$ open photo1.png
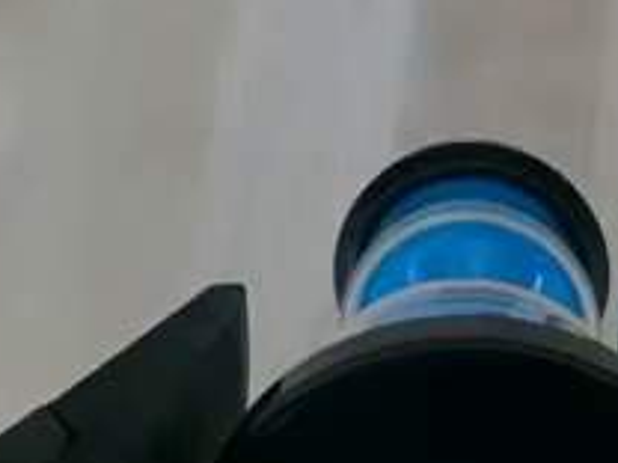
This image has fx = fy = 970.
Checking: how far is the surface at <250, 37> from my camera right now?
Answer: 24 cm
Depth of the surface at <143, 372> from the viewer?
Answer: 8 cm
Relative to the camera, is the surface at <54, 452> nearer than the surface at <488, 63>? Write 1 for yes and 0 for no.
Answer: 1
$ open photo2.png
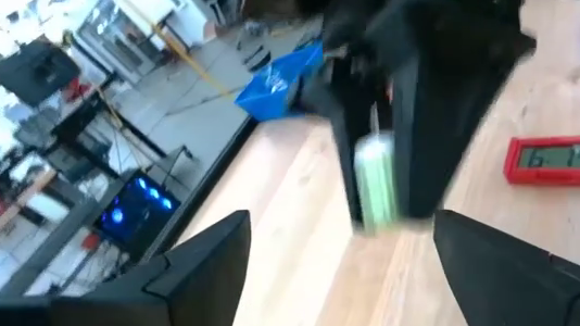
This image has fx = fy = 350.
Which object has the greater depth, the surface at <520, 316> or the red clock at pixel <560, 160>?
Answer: The red clock at pixel <560, 160>
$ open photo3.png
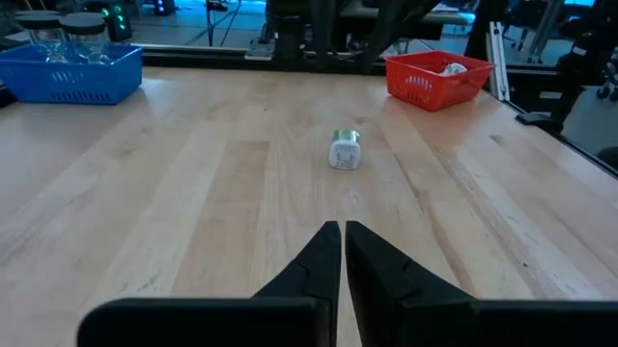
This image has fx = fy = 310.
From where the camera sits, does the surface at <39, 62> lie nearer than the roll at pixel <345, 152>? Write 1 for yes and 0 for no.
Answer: 0
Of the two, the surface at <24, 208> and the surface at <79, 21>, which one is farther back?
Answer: The surface at <79, 21>
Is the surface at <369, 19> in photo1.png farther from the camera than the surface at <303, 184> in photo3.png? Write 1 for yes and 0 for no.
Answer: 0
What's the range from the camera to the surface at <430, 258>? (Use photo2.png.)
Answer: 25 cm
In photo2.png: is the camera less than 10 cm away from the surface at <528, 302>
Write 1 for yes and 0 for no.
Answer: 1
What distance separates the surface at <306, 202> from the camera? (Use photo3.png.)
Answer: 27 cm
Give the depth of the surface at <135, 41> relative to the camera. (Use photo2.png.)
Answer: 448 cm
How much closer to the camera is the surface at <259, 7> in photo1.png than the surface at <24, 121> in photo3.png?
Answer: 13 cm
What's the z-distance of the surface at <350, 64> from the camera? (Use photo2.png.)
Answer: 18 cm
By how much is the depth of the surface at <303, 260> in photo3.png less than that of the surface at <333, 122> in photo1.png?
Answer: 16 cm
